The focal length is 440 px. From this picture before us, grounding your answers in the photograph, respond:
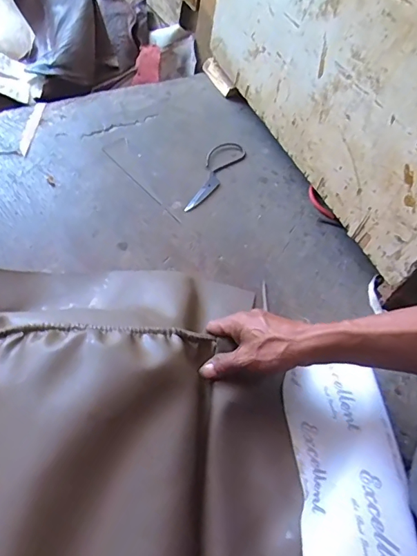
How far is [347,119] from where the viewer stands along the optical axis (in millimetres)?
603

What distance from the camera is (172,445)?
45.0 centimetres

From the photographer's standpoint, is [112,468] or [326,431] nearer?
[112,468]

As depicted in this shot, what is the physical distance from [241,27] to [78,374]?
636 millimetres

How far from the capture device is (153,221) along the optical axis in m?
0.702

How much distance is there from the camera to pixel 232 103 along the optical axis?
855 millimetres

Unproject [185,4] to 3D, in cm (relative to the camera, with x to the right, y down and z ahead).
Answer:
(-5.1, -59.8, 93.3)

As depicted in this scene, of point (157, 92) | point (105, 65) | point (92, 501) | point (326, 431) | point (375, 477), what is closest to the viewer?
point (92, 501)

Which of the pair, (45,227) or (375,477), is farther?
(45,227)

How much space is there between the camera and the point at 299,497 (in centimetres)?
50.5

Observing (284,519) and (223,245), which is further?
(223,245)

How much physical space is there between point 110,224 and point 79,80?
401 mm

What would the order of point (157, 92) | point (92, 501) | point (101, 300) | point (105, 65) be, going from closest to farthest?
point (92, 501)
point (101, 300)
point (157, 92)
point (105, 65)

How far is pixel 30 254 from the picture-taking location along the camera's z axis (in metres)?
0.632

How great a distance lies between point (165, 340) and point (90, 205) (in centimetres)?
30.4

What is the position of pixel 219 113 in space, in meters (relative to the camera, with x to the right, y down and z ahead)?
(0.019, -0.322, 0.849)

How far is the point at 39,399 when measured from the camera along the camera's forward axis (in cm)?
42.2

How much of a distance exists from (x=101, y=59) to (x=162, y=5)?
0.674 feet

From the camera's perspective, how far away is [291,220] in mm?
745

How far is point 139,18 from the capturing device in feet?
3.370

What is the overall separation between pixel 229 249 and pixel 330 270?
6.41 inches

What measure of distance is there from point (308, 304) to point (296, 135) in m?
0.273

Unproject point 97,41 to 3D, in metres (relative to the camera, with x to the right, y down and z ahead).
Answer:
(-0.248, -0.528, 0.939)
